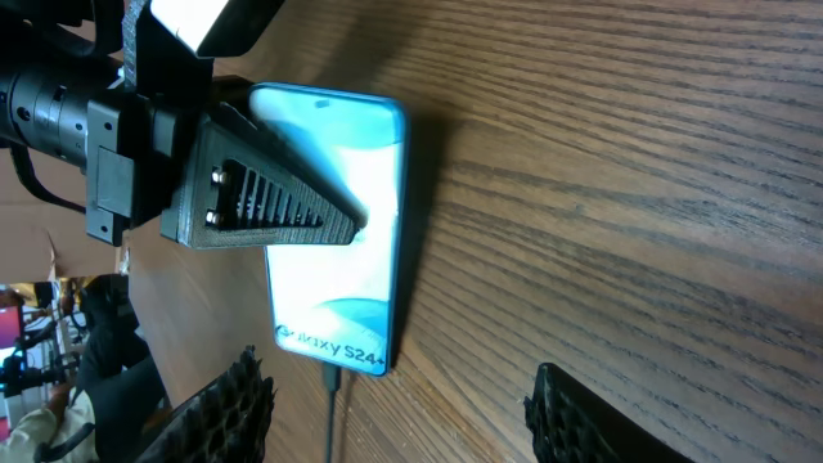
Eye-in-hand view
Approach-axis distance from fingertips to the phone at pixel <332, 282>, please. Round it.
5 in

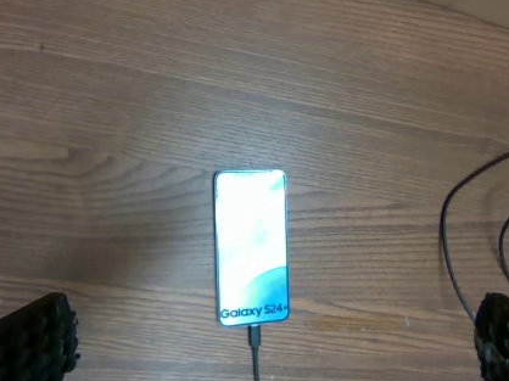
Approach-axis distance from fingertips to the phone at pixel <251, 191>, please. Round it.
11 in

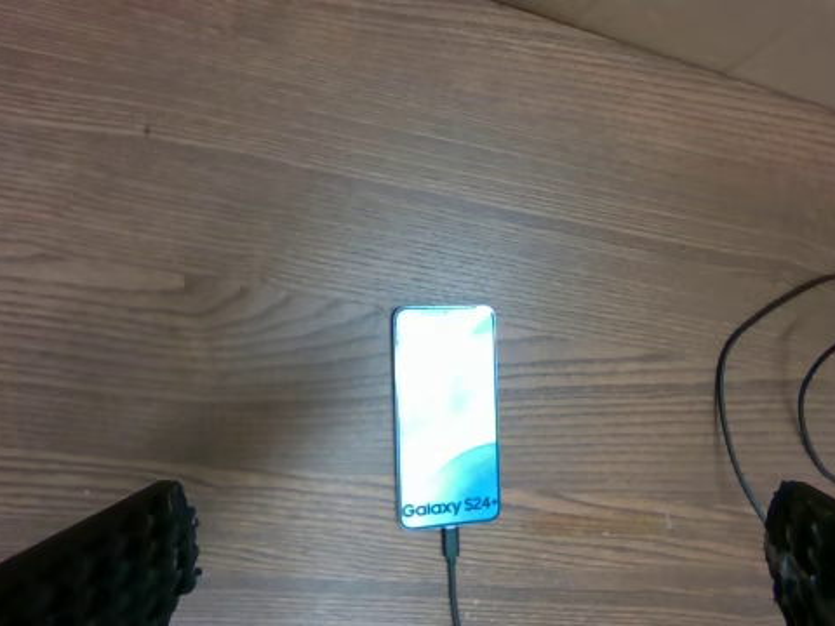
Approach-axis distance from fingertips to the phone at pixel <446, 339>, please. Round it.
11 in

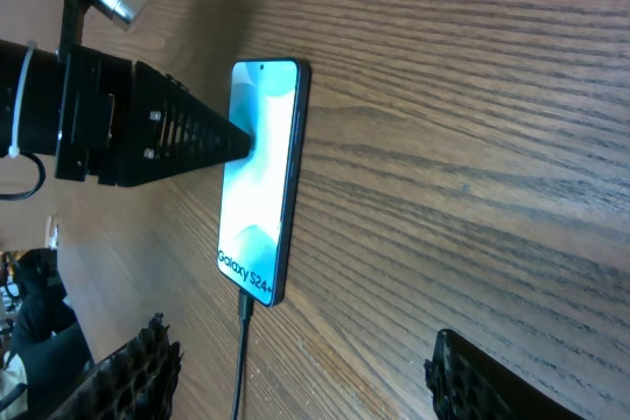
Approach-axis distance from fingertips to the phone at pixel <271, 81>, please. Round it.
7 in

